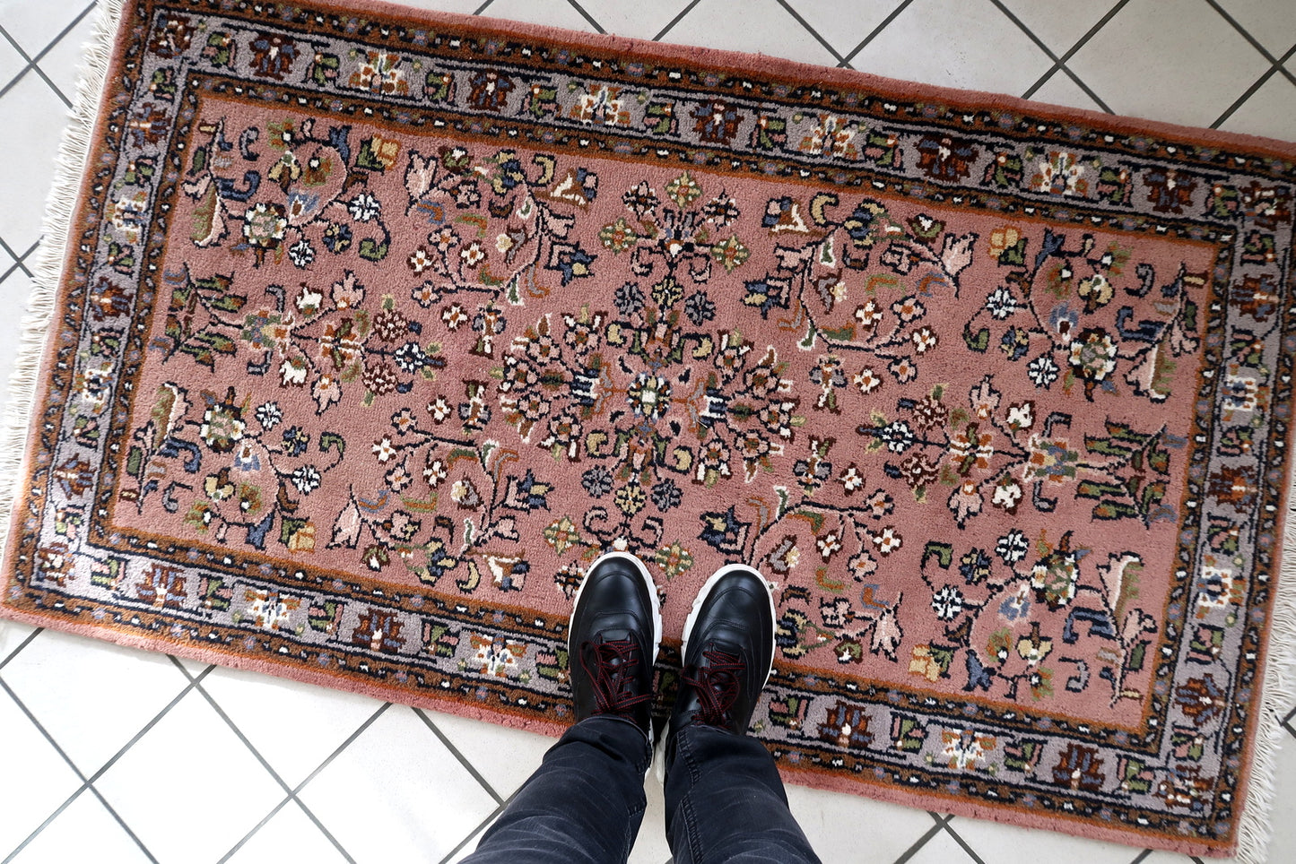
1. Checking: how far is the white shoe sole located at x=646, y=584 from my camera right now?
945mm
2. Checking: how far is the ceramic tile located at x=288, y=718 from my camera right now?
962mm
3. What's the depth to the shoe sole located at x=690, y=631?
940mm
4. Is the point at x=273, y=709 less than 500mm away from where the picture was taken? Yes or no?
no
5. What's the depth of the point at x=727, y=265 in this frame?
961mm
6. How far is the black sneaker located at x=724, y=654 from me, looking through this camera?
910mm
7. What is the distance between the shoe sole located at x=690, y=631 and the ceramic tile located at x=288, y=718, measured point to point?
465mm
